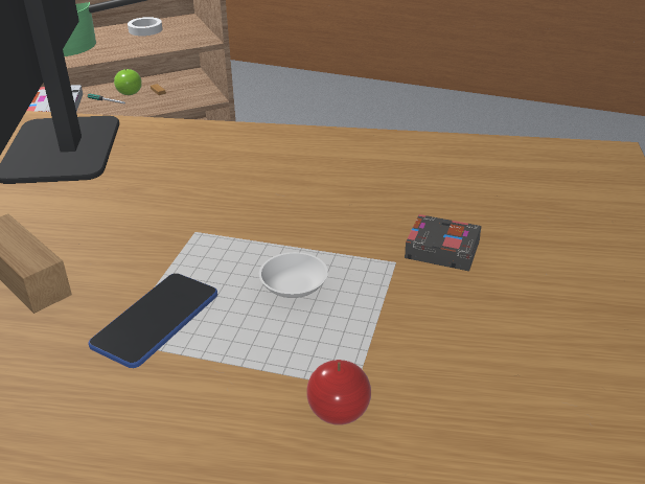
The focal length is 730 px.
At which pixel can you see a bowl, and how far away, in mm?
(293, 274), 940 mm

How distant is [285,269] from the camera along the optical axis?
0.944m

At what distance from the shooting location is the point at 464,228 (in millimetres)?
982

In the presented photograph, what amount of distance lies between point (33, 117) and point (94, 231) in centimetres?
42.9

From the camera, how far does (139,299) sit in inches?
35.26

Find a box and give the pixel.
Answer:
(442, 243)

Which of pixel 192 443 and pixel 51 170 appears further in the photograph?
pixel 51 170

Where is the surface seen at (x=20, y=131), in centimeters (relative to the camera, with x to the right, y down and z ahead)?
(-52.6, -19.3, 127.6)

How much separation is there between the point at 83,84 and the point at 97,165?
1309mm

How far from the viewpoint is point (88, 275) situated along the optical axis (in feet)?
3.120

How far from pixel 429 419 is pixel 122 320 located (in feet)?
1.226

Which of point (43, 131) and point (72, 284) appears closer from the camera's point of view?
point (72, 284)

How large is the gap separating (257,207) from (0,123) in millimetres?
363

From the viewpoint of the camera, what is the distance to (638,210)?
106.5cm

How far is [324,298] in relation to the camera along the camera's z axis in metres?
0.906

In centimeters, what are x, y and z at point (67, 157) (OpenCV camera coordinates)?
(-41.6, -13.8, 119.5)

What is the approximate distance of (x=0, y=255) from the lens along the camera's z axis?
2.943 feet

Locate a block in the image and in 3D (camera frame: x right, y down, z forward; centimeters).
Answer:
(25, 264), at (-35.7, 2.8, 88.1)

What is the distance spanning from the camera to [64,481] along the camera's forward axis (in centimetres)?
69.0

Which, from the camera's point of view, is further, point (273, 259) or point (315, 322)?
point (273, 259)

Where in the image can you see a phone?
[153,320]
